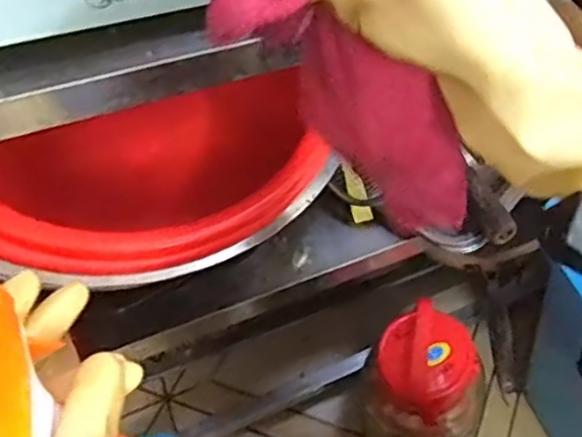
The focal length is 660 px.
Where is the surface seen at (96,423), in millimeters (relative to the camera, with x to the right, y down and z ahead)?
(-77, 83, 303)

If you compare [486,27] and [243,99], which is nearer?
[486,27]

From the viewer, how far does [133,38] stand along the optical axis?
45.3 centimetres

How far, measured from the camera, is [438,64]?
307mm

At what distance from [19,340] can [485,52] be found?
23.6 cm

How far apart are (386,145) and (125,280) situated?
9.96 inches

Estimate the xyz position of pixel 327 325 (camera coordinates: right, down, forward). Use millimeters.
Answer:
(60, 162, 1032)

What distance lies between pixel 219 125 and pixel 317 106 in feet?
0.834

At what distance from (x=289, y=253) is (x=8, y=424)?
1.503 feet

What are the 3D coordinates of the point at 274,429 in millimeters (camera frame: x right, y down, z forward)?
(-17, 290, 963)

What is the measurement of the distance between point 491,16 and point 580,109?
6.3cm

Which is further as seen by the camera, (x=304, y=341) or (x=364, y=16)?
(x=304, y=341)

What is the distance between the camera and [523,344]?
3.005 ft

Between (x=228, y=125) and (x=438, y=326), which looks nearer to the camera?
(x=228, y=125)

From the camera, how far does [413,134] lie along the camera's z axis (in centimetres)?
36.5

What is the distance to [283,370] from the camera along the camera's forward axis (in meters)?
1.039

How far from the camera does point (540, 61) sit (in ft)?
0.989

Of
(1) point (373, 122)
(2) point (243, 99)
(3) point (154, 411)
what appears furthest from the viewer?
(3) point (154, 411)

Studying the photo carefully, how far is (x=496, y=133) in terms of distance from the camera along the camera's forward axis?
31.4 cm

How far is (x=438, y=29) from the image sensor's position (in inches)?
11.61

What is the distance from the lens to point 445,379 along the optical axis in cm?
74.7

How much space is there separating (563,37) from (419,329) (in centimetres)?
49.4

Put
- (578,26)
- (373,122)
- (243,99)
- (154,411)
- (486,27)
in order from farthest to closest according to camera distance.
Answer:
(154,411)
(578,26)
(243,99)
(373,122)
(486,27)
